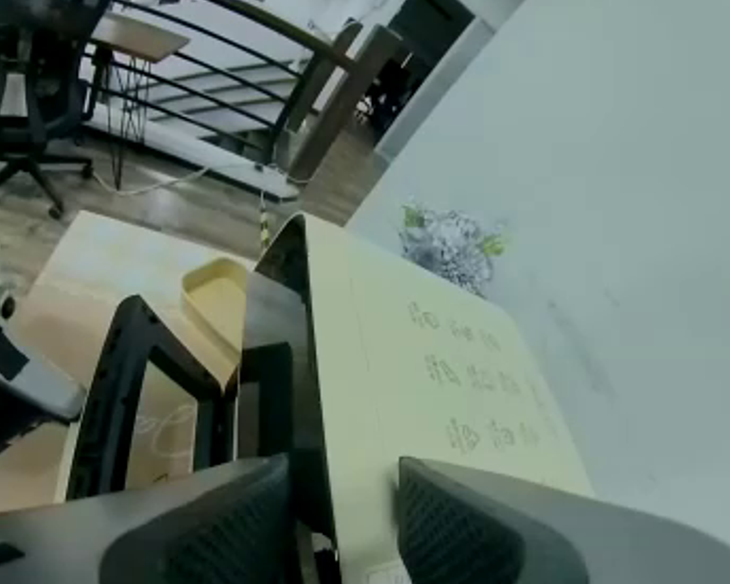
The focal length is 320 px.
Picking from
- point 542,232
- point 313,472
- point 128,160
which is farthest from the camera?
point 128,160

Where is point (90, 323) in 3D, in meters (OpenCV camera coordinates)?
(-0.325, 0.036, 0.306)

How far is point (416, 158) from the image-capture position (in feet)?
2.670

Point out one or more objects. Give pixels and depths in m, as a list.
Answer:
- toaster oven [459, 372]: 0.174 m

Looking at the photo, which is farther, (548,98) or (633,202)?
(548,98)

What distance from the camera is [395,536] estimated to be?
106 millimetres

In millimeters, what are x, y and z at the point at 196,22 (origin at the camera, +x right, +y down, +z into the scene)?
(-1022, -1693, 1512)

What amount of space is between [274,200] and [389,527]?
2224mm

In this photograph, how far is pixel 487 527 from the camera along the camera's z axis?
6.8cm

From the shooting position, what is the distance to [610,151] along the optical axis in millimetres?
393

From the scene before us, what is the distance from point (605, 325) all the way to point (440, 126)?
0.627m

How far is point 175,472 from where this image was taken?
27.0 cm

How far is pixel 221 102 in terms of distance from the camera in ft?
5.920

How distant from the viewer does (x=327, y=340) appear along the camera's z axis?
13.3 centimetres

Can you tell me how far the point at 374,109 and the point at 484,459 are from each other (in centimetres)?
496.5

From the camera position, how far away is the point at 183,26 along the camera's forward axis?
149.2cm

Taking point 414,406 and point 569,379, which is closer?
point 414,406

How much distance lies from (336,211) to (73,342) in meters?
2.379
